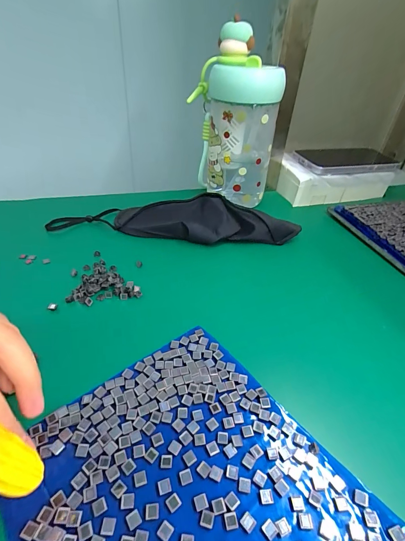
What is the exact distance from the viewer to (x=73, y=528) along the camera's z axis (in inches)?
5.30

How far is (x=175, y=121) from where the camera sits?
55.4 centimetres

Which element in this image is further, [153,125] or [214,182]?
[153,125]

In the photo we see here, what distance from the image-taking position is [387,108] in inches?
17.49

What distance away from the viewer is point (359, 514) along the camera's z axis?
0.145m

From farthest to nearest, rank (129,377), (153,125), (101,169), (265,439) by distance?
(101,169)
(153,125)
(129,377)
(265,439)

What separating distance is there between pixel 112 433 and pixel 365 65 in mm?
507

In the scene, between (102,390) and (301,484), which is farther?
(102,390)

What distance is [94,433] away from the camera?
0.168m

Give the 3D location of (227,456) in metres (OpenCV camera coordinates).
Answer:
(0.014, 0.105, 0.162)

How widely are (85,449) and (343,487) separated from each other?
0.141m

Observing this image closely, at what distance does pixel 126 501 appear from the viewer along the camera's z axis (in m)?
0.144

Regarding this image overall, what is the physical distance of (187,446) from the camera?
164mm

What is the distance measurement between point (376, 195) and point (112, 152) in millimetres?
536

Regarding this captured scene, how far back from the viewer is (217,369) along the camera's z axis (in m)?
0.203

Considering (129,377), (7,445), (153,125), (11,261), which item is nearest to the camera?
(7,445)

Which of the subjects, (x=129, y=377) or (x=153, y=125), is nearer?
(x=129, y=377)

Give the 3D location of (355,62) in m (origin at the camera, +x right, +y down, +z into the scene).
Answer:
(0.200, -0.271, 0.376)

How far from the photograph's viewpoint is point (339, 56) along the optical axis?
35.9cm

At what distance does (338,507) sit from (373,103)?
0.503m

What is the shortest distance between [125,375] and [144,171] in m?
0.617

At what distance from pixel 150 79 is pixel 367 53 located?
0.290 m

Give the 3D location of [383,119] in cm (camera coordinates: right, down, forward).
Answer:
(28.7, -23.8, 45.5)
